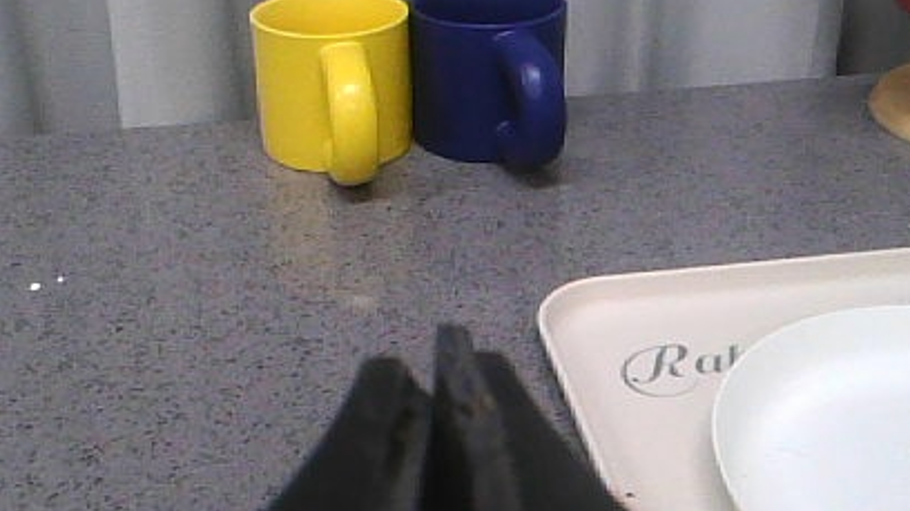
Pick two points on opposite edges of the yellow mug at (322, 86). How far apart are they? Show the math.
Real size ≈ 8.4 cm
Edge pixels: (257, 89), (409, 84)
Size in pixels = √((409 - 257)² + (89 - 84)²) = 152 px
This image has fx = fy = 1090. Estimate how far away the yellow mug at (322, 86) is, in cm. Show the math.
Depth = focal length × real size / size in pixels = 1090 × 8.4 / 152 = 60.2 cm
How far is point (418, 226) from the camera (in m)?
0.546
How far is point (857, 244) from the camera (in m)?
0.519
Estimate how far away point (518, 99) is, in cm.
56.1
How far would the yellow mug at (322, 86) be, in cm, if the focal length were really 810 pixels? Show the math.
Depth = focal length × real size / size in pixels = 810 × 8.4 / 152 = 44.8 cm
